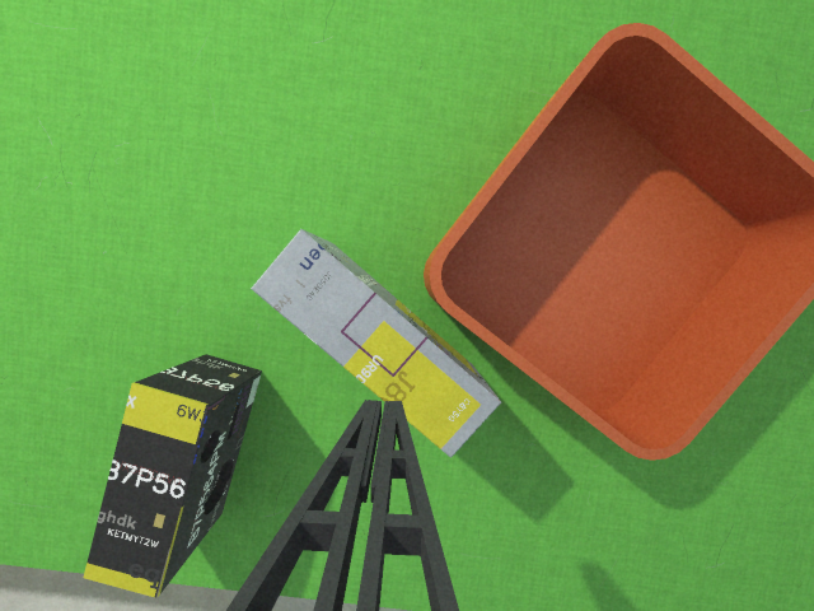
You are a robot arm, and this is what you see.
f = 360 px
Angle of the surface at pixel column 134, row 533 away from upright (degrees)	90 deg
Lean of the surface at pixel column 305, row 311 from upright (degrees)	90 deg
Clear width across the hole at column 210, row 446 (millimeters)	19 mm
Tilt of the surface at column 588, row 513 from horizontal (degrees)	0 deg
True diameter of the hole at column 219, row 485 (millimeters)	35 mm
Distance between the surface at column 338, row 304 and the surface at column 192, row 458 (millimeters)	115 mm
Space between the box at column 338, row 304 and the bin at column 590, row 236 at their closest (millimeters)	16 mm
